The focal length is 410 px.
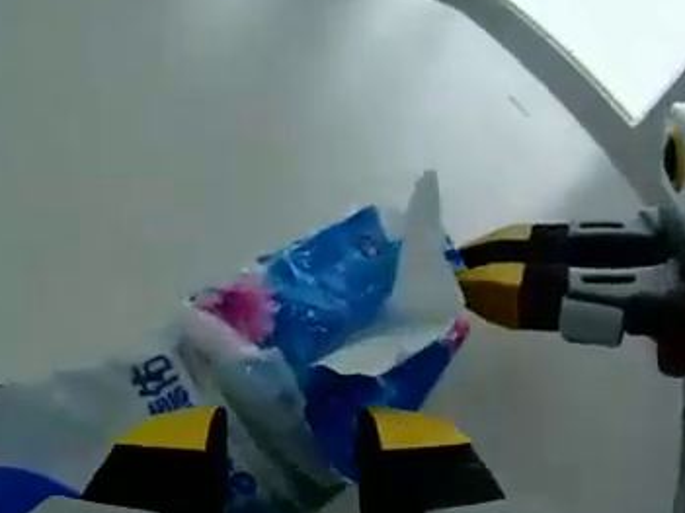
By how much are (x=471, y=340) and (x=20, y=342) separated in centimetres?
29.2

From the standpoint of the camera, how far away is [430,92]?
0.54m

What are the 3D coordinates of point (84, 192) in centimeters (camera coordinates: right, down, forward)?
(-17.6, -4.1, 24.2)

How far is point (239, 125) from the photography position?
0.34 meters

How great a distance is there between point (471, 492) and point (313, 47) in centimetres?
53.9

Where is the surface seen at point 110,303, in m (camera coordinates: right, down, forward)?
(-0.131, 0.030, 0.209)

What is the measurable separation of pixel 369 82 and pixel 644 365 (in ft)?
1.57

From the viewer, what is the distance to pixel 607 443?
27.7 cm

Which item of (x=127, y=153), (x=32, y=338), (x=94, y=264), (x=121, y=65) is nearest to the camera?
(x=32, y=338)

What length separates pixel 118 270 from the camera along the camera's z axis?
22.2 cm

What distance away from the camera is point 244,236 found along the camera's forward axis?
0.27 meters

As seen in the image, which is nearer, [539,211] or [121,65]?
[121,65]

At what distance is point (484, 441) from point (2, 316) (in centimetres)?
30.2

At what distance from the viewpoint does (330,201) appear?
32.3 centimetres

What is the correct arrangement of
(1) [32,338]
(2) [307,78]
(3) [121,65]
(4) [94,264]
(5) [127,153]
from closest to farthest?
(1) [32,338] → (4) [94,264] → (5) [127,153] → (3) [121,65] → (2) [307,78]

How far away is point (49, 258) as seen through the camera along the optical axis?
20.6 cm

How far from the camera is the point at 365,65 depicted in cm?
52.0

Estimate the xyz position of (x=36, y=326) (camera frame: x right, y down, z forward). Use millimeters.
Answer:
(-166, 44, 180)

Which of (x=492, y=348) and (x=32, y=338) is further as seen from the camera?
(x=492, y=348)

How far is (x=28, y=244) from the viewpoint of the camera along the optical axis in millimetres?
203

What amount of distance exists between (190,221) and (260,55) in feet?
0.89

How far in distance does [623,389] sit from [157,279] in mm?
416

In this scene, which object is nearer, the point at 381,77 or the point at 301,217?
the point at 301,217
